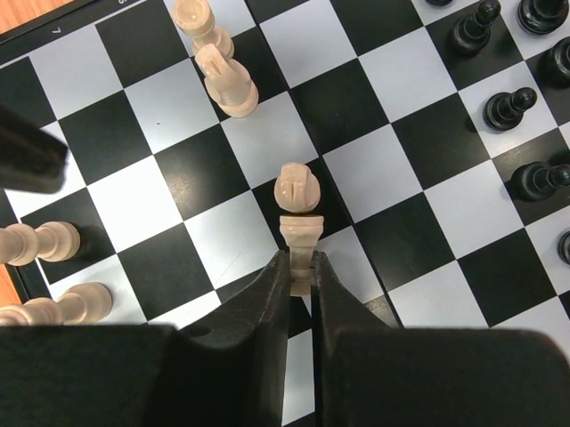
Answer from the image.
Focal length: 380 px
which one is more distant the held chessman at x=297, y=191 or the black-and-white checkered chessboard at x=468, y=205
the black-and-white checkered chessboard
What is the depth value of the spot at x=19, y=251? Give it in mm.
approx. 140 millimeters
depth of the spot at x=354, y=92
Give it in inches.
approx. 6.2 inches
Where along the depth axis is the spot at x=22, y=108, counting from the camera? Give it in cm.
approx. 17.3 centimeters
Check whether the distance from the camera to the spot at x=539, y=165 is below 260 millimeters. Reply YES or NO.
YES
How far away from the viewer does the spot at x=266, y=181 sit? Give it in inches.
approx. 6.4 inches
